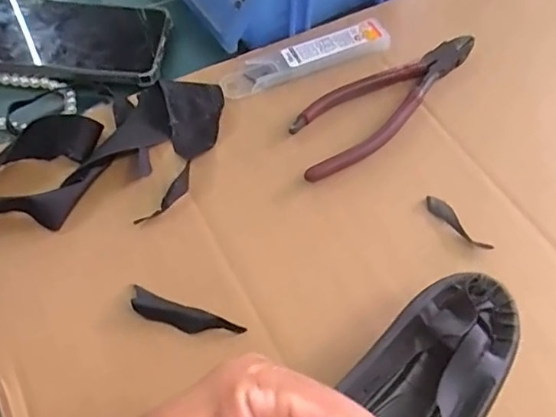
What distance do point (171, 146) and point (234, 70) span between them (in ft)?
0.25

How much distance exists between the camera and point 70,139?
0.33 metres

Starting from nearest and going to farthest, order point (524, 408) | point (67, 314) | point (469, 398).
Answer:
1. point (469, 398)
2. point (524, 408)
3. point (67, 314)

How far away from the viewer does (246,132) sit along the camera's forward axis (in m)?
0.35

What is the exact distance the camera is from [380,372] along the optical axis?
0.23 metres

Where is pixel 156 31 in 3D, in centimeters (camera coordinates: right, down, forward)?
(-9.1, -13.3, 40.4)

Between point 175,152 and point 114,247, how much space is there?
2.95 inches

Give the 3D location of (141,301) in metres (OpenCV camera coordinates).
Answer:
(-0.070, 0.048, 0.275)

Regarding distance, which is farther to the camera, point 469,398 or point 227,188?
point 227,188

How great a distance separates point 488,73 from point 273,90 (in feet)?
0.50

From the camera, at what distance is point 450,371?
8.89 inches

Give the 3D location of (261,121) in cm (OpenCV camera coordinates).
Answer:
(-1.1, -5.7, 35.4)

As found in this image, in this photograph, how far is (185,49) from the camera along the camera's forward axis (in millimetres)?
427

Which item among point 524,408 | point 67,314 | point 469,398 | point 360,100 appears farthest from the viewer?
point 360,100

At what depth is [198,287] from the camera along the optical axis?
0.30 meters

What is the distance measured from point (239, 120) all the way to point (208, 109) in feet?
0.07

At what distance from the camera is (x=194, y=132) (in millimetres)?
344

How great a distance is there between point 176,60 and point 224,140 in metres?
0.11

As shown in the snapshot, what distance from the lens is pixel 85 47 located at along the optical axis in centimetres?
38.2

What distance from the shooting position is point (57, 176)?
1.033 ft

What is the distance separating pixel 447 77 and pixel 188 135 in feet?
0.60

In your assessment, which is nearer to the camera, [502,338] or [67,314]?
[502,338]

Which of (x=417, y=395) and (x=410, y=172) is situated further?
(x=410, y=172)
